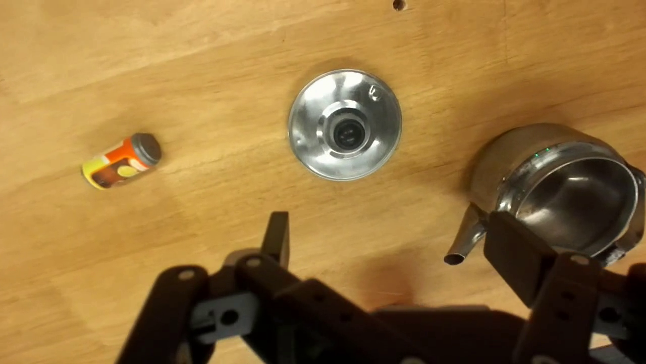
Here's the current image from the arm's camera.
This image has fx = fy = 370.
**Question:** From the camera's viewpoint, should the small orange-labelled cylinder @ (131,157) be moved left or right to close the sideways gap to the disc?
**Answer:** right

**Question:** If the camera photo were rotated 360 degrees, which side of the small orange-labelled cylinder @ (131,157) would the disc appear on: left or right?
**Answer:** right

